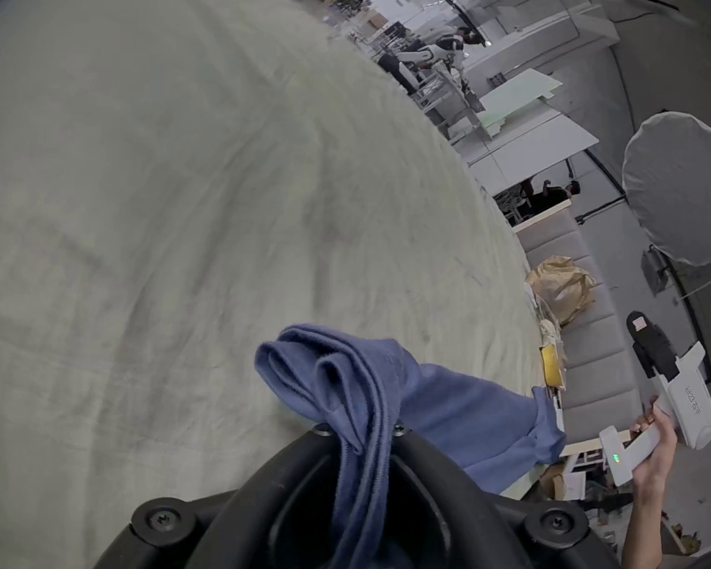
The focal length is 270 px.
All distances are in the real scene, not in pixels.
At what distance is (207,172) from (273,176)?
0.179 ft

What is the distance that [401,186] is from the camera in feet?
1.194

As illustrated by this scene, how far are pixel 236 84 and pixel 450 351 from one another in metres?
0.359

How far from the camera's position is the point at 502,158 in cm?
285.3

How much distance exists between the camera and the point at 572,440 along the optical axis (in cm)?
69.4

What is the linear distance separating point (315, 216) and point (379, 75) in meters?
0.779

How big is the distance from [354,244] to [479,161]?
12.483ft

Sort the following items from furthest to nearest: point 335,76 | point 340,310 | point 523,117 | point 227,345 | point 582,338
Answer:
point 523,117, point 582,338, point 335,76, point 340,310, point 227,345

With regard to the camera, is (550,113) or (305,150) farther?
(550,113)

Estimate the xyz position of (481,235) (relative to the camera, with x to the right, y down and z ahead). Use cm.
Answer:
(31.5, -12.5, 62.0)

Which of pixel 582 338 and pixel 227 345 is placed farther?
pixel 582 338

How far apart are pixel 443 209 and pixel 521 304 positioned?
46.1 cm

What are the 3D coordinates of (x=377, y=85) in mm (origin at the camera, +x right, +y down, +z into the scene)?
(55, -516, 572)

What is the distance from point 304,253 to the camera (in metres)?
0.184

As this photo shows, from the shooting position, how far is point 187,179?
0.445ft

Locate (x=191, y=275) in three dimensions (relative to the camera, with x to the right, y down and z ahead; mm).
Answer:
(-84, -5, 121)

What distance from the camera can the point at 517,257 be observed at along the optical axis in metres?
1.024

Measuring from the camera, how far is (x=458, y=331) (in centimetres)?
31.3

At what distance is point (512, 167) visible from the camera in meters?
2.634

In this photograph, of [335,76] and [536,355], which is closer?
[335,76]

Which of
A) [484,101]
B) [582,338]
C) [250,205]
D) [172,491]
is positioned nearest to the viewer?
[172,491]

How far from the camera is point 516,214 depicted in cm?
334.2

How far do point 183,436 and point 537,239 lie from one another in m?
1.543
